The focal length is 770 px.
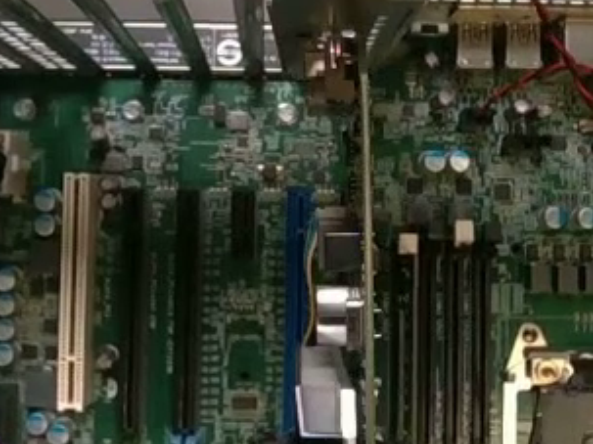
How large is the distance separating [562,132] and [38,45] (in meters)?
0.194

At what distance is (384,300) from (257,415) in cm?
6.4

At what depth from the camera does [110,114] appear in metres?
0.291

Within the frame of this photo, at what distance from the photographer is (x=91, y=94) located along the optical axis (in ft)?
0.952

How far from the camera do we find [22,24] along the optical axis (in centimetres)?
21.2

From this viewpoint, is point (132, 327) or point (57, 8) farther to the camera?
point (132, 327)

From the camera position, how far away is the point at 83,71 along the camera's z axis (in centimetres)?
28.2

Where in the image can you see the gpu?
[361,200]

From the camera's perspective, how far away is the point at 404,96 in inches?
11.61

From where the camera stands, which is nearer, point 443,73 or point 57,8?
point 57,8

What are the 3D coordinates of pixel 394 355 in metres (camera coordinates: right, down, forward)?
(0.036, 0.049, 0.294)

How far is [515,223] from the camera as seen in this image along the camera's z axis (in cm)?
29.6

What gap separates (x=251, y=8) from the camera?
19.9 cm

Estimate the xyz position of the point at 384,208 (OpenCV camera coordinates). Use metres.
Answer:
(0.033, -0.006, 0.295)

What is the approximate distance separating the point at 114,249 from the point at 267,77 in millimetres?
87

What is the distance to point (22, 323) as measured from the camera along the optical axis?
287 mm

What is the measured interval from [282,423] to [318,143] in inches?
4.14

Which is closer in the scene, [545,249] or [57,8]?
[57,8]
